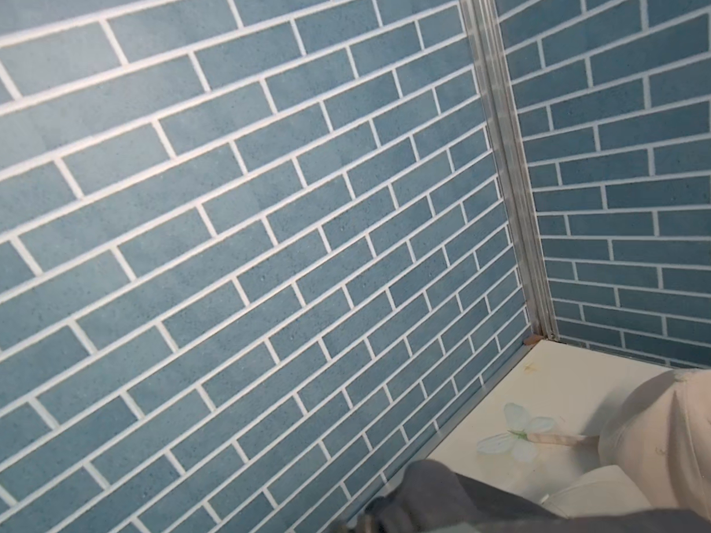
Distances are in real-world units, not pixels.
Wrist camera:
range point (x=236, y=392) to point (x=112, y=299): 6.5in.
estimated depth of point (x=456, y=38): 24.6in.
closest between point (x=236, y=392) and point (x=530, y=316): Point (x=236, y=392).
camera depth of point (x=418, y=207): 23.9in.
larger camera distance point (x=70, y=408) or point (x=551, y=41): Point (x=551, y=41).
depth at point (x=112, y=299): 15.0in.
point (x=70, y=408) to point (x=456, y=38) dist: 26.6in.
